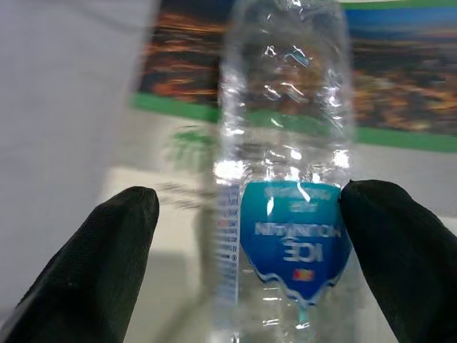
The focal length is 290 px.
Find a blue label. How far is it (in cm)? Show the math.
Pixel: (295, 243)
Edges: (295, 182), (295, 298)
Span in pixels = 298 − 182 = 116 px
Physical span ≈ 3.6 cm
Distance from the camera = focal length × physical span / span in pixels = 290 × 3.6 / 116 = 9.0 cm
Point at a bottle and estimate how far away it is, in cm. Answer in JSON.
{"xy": [284, 291], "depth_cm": 8.9}
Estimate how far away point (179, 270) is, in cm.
10.4
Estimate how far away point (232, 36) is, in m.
0.114
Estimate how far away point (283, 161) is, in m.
0.100
